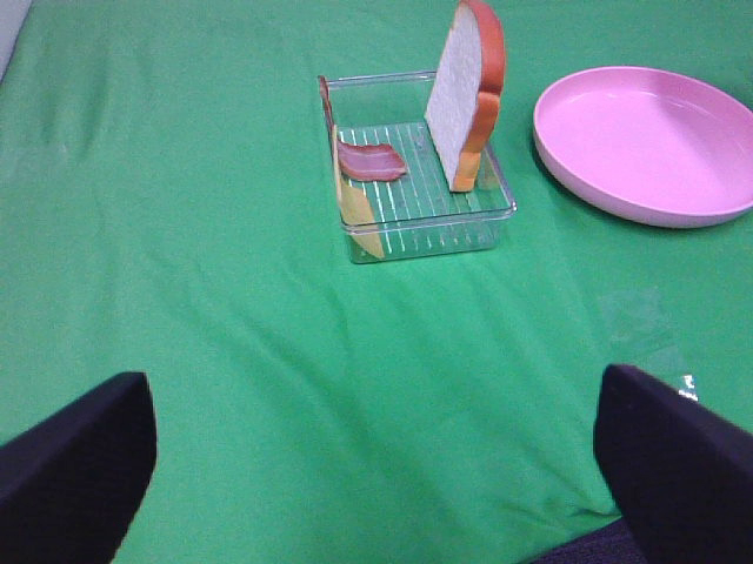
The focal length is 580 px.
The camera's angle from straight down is 37 degrees.
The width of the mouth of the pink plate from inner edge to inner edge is 198 millimetres.
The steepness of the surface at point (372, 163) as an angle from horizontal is 3 degrees.
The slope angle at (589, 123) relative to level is 4 degrees.
